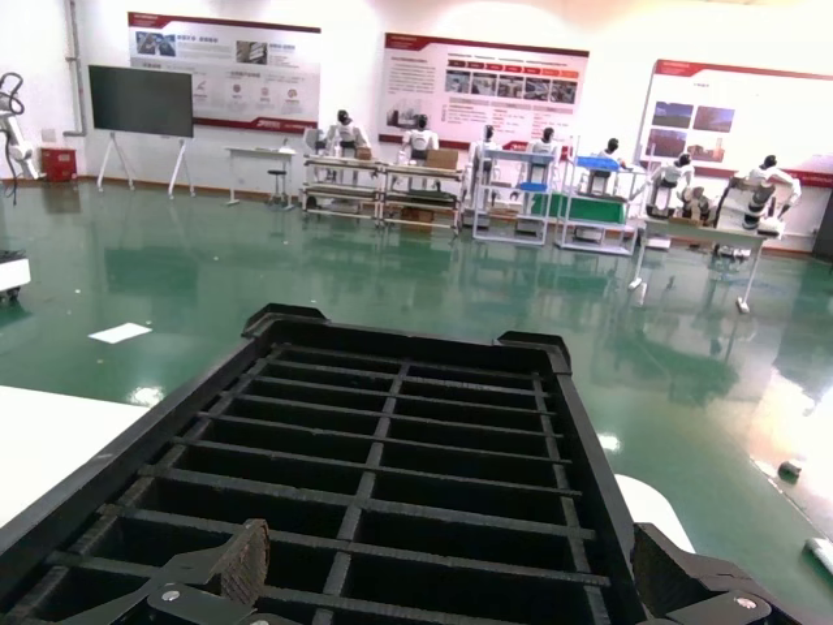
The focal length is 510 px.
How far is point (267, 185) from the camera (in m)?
6.648
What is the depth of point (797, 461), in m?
2.127
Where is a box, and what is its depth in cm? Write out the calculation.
Position in the image: (444, 159)
Edges: (426, 156), (458, 160)
Size in pixels = sqrt((458 - 426)**2 + (160 - 156)**2) = 32 px
True size ~ 38.2 cm
Depth = focal length * true size / size in pixels = 510 * 38.2 / 32 = 608.8 cm
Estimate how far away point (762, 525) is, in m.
1.723
